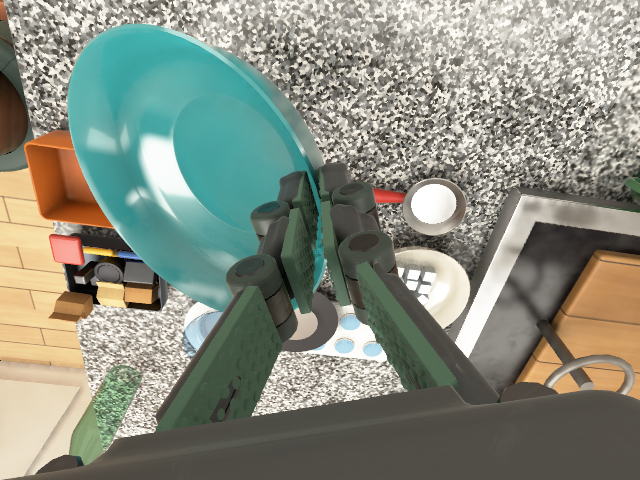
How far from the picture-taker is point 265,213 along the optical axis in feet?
0.478

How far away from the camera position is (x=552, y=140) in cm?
54.1

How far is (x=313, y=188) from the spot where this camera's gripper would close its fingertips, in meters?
0.057

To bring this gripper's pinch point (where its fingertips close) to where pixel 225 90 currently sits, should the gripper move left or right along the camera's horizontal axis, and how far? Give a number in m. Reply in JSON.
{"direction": "left", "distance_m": 0.053}

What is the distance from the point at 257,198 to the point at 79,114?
11.6 centimetres

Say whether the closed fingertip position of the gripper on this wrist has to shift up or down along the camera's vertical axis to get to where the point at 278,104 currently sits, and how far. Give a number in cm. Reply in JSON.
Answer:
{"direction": "up", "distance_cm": 4.5}

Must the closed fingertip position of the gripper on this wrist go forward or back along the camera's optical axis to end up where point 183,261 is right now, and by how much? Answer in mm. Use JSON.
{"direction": "forward", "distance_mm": 120}

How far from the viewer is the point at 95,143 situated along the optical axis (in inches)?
9.81

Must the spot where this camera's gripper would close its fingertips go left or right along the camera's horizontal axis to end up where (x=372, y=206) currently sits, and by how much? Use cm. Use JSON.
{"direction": "right", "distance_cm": 2.0}

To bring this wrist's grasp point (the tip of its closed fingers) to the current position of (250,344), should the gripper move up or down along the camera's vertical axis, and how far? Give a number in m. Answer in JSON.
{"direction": "down", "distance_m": 0.042}

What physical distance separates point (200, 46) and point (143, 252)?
6.71 inches

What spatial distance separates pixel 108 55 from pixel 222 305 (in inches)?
6.51

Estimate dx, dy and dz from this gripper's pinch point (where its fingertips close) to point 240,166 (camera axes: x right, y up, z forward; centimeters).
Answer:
(-5.1, 3.4, 7.9)

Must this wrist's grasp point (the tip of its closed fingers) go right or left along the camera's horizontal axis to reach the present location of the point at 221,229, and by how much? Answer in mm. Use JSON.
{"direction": "left", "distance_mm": 73}

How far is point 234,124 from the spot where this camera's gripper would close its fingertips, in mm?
98

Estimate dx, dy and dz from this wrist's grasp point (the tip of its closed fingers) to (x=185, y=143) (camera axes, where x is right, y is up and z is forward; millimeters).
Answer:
(-90, 51, 90)

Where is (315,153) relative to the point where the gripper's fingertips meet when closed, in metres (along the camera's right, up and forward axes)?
(-0.001, 0.028, 0.016)

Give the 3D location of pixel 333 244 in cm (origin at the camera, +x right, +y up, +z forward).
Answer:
(0.4, -0.1, 11.7)

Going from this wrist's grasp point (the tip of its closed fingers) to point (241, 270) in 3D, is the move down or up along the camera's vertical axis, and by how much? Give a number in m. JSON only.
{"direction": "down", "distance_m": 0.023}

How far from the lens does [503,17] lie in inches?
18.33
